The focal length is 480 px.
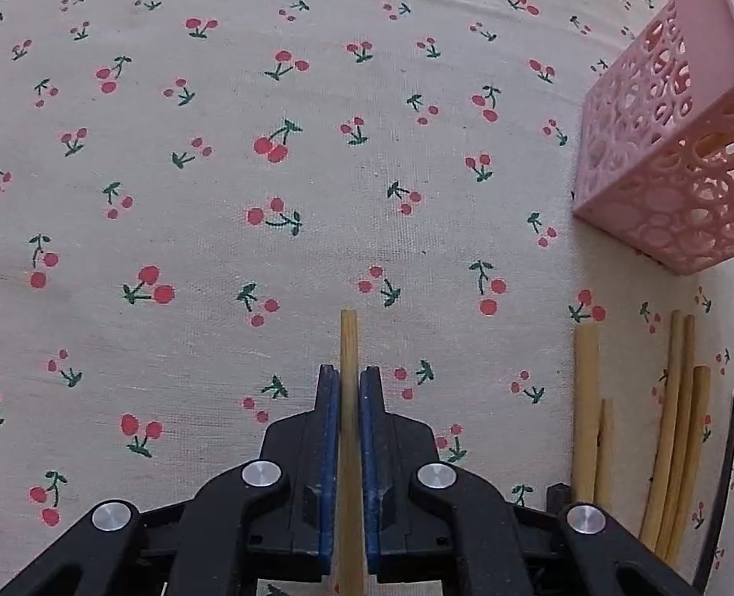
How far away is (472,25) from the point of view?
0.188 m

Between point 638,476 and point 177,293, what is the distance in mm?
177

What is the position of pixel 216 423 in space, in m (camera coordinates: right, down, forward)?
(-0.044, 0.037, 0.133)

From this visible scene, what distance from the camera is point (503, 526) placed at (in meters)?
0.068

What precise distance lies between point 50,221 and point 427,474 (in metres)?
0.141

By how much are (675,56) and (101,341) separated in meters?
0.205

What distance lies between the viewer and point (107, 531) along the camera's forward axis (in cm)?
6.2

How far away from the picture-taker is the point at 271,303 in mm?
144

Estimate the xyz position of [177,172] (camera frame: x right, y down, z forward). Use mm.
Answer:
(-63, -41, 147)

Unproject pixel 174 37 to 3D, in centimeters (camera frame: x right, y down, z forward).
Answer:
(-7.6, -10.3, 15.9)

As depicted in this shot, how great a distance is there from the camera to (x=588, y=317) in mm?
164

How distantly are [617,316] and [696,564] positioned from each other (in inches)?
4.87

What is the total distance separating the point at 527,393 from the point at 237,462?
95 millimetres

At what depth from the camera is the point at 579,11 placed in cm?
20.6

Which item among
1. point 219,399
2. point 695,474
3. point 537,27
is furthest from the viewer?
point 537,27

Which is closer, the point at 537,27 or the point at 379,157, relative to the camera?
the point at 379,157

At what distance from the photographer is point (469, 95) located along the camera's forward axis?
17.7 centimetres

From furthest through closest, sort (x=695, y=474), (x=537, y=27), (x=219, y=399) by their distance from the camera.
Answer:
(x=537, y=27) > (x=695, y=474) > (x=219, y=399)

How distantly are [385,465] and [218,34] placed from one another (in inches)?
6.60

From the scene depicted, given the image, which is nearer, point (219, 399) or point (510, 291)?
point (219, 399)

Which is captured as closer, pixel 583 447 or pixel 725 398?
pixel 583 447

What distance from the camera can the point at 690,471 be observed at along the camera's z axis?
15.4 centimetres

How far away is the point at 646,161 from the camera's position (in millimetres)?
128
